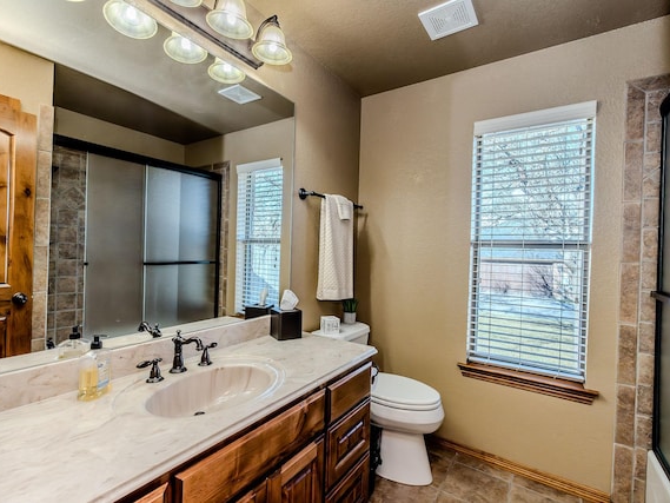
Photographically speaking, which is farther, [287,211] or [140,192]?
[287,211]

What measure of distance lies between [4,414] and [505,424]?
7.52 feet

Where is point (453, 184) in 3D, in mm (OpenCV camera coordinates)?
(753, -427, 2198)

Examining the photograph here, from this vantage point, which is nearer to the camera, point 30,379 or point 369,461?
point 30,379

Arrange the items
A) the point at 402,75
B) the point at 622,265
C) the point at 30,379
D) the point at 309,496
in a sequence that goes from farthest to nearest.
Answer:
1. the point at 402,75
2. the point at 622,265
3. the point at 309,496
4. the point at 30,379

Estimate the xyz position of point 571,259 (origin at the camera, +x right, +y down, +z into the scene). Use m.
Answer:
(1.27, 0.04, 1.89)

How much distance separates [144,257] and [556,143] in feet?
7.03

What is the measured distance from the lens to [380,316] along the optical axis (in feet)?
8.10

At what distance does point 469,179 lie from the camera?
7.05ft

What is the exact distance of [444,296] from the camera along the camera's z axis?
2.23 m

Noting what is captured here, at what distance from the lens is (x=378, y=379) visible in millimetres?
2066

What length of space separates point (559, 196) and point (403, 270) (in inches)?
39.1

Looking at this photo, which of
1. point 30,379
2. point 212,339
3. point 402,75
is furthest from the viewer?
point 402,75

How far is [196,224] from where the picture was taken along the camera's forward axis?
1488 mm

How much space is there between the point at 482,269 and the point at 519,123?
34.3 inches

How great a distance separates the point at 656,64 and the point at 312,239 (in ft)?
6.38

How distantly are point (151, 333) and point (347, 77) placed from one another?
6.45 feet

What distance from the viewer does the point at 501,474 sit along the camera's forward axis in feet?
6.51

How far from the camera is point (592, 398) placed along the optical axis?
182 centimetres

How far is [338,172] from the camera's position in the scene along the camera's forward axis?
92.3 inches

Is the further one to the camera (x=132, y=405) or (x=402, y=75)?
(x=402, y=75)

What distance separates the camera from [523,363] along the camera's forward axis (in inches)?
79.1

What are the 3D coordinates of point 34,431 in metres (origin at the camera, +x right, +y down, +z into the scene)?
(-0.73, 0.44, 0.80)
